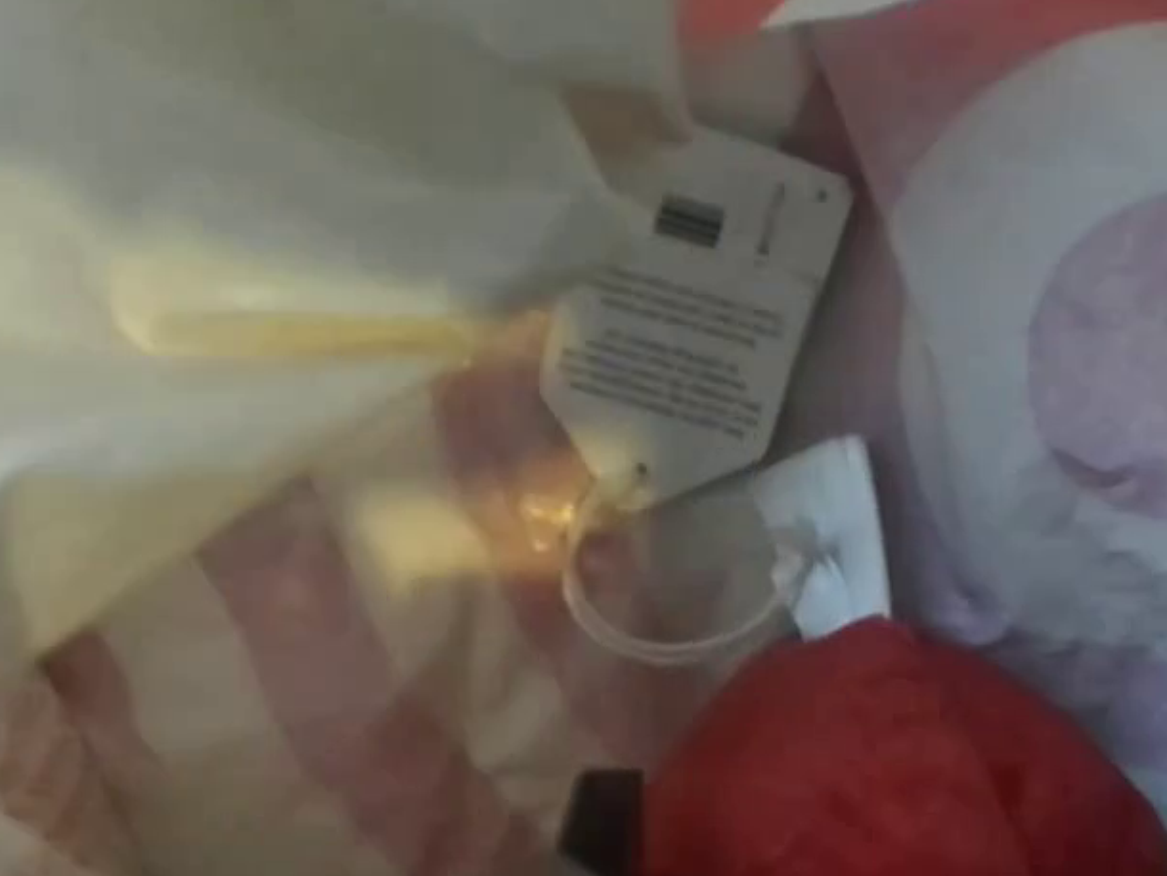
the white tag seen at <682, 326>_width (millimeters): 30
the white tag seen at <682, 326> longest dimension (millimeters): 51
the white tag seen at <682, 326> distance from viewpoint (millimeters): 192
